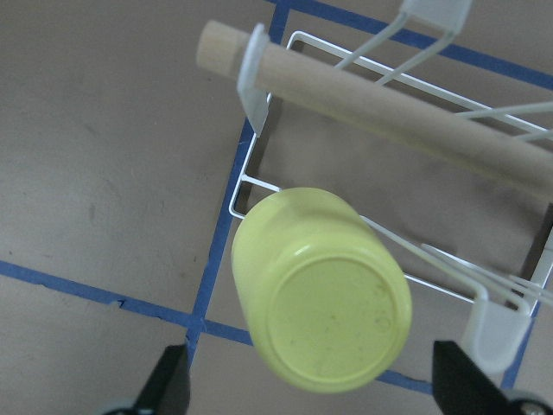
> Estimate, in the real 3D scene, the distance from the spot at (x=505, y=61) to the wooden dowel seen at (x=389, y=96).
0.225 m
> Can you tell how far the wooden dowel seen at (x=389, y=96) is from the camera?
0.111 m
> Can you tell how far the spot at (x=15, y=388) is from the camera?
0.298 m
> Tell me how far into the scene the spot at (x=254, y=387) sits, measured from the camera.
0.300 m
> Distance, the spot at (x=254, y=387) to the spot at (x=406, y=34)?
0.277 m
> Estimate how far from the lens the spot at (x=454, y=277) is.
0.293 m
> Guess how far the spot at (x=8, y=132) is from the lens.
0.283 m
